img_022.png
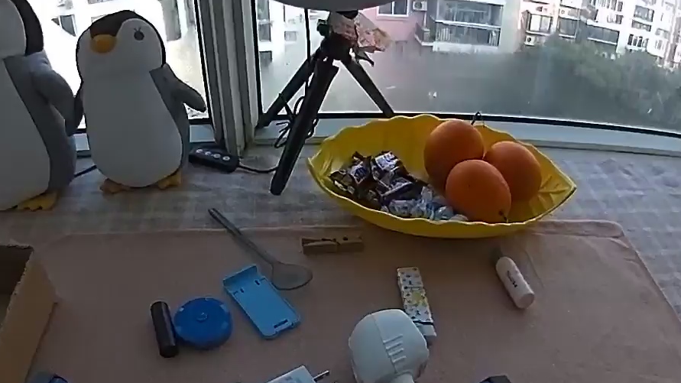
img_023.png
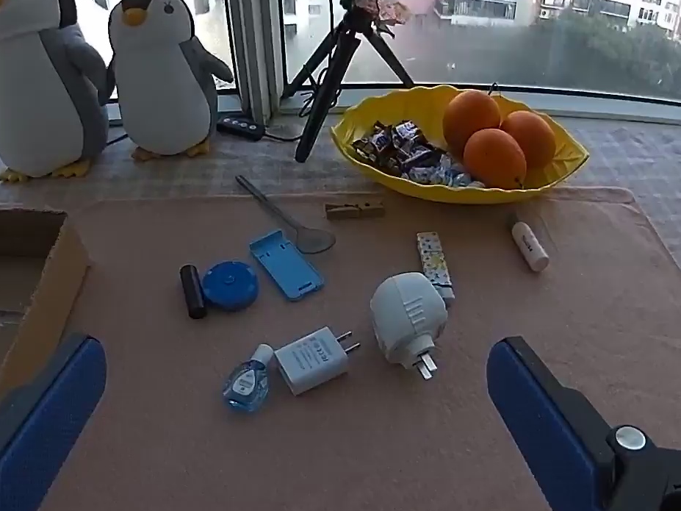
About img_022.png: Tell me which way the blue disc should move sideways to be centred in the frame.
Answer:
right
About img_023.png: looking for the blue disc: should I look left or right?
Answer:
left
